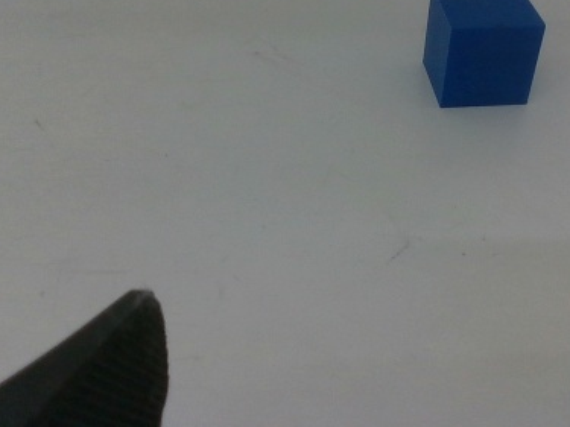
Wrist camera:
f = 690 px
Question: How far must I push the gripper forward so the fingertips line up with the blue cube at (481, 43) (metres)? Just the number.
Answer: 0.257

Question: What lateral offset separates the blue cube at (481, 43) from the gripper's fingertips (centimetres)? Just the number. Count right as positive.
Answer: 6.7

